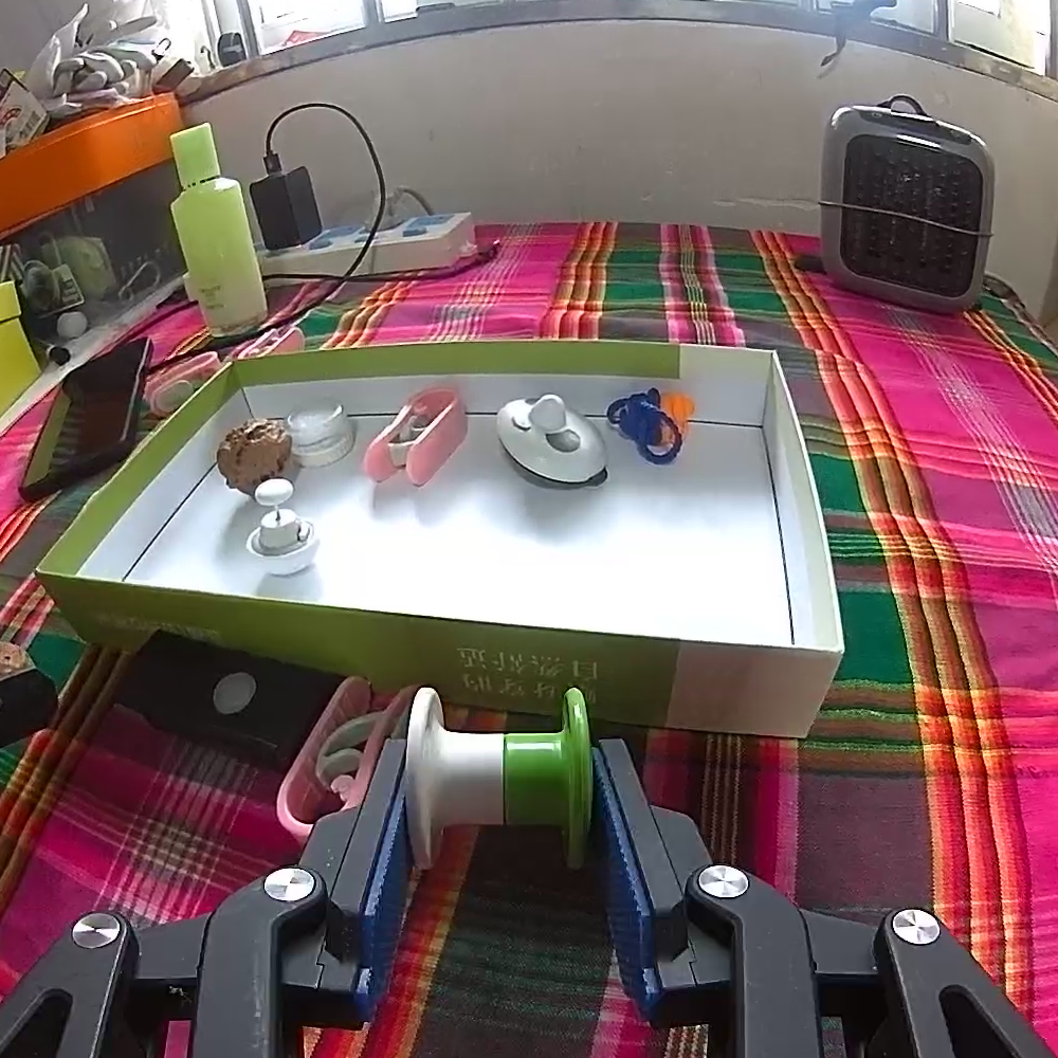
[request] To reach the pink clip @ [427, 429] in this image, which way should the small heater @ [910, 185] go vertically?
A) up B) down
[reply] B
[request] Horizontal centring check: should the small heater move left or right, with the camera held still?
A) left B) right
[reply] A
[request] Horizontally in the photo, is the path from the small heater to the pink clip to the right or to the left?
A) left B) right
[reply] A
